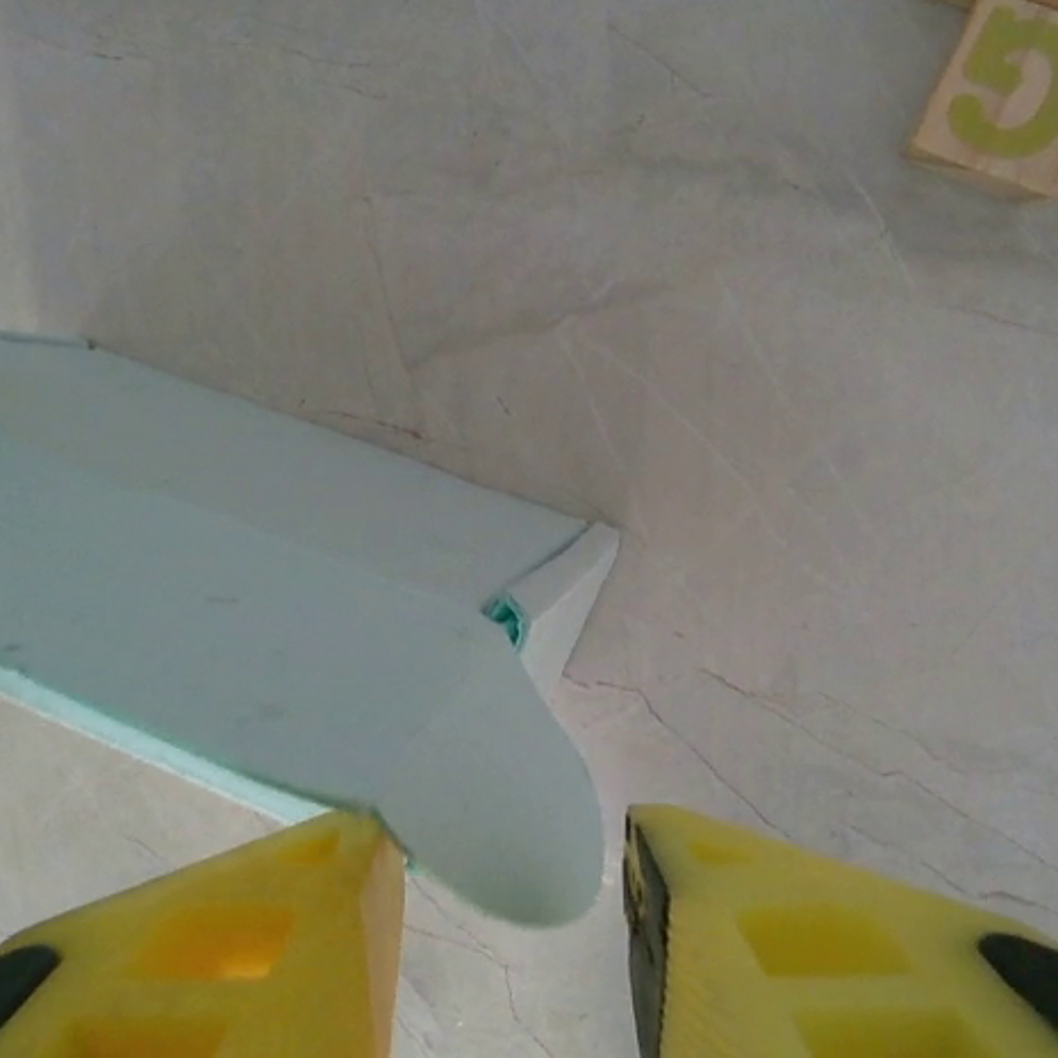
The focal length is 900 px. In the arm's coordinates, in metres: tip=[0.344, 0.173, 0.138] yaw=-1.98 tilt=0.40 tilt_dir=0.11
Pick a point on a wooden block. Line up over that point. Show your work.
Wooden block: at (1025, 89)
Spot straight below the gripper: (513, 847)
Gap right in the picture ≈ 0.078 m
Gap up in the picture ≈ 0.106 m
Picture right, in the arm's axes = (cos(yaw), sin(yaw)) = (cos(-1.98), sin(-1.98)) = (-0.398, -0.917)
Picture up, in the arm's axes = (-sin(yaw), cos(yaw)) = (0.917, -0.398)
Move = gap right * picture right + gap up * picture up = 0.078 * (-0.398, -0.917) + 0.106 * (0.917, -0.398) = (0.066, -0.114) m
Goal = tip + move = (0.344, 0.173) + (0.066, -0.114) = (0.410, 0.059) m
Length of the move = sqrt(0.066^2 + (-0.114)^2) = 0.132 m
Lined up before moving (within 0.02 m)? 0.132 >= 0.02, so no
